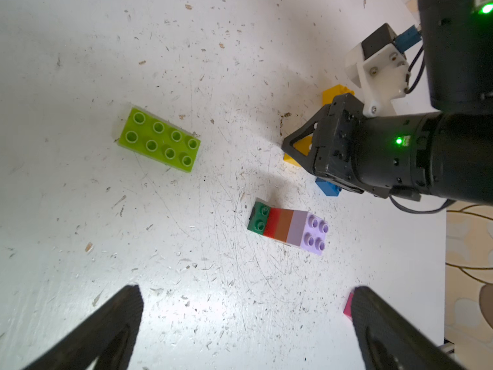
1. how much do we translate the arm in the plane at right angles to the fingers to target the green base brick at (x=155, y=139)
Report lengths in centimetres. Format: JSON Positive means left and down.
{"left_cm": 7.9, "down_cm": -2.8}
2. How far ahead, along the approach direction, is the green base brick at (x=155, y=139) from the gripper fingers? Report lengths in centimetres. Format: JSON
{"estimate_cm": 11.9}
